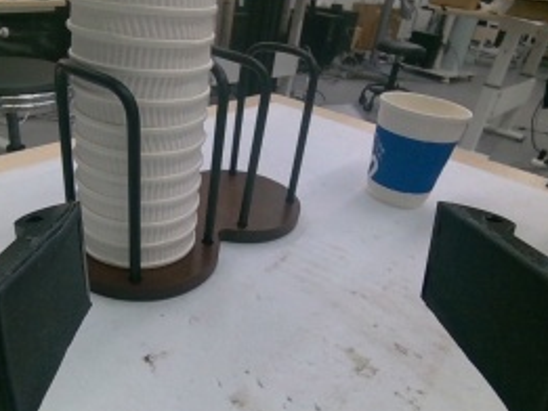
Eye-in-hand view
> Guess how far the spot at (519, 353) is from the lens. Report lengths in cm. Reply in plain English.
Around 7.8 cm.
> How far into the scene is the spot at (318, 374), counting from the camera, in cm? Reply in plain English.
Around 24.3 cm.
> Q: distance between the spot at (318, 374) and the spot at (3, 110), in cm? Reply in plain English.
About 99.7 cm, straight-line.
> Which would the camera see as farther away: the spot at (3, 110) or the spot at (238, 317)? Reply in plain English.
The spot at (3, 110) is the more distant one.
> What's the as-the-crow-flies distance from the spot at (519, 353) to the spot at (238, 317), in cm? Reply in plain English.
Approximately 20.6 cm.
> How far are the spot at (66, 380) and the spot at (45, 135) from each other, in cm? Reply in plain English.
That's roughly 206.1 cm.
> Depth of the spot at (45, 135) from the viewer, in cm? Reply in plain English.
Approximately 198.9 cm.
> Given the spot at (61, 336) and the spot at (66, 380), return the one closer to the camera. Reply in plain English.
Pretty sure it's the spot at (61, 336).
